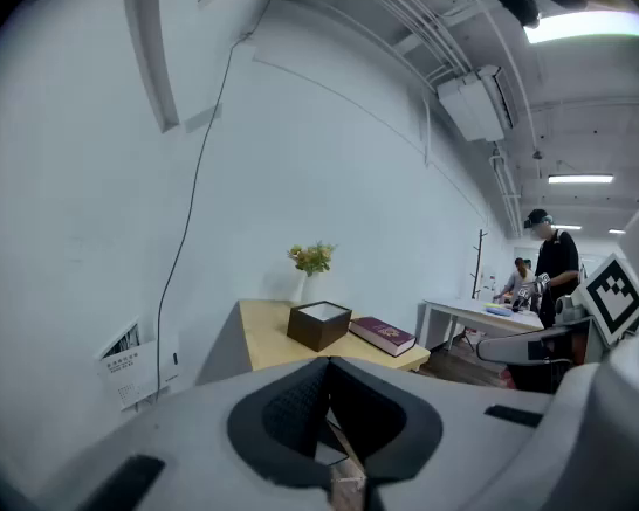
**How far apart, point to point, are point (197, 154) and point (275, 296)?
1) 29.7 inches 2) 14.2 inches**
1

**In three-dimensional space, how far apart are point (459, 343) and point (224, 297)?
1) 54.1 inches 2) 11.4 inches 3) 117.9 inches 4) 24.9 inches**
3

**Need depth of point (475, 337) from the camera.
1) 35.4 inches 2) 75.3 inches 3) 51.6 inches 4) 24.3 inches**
2

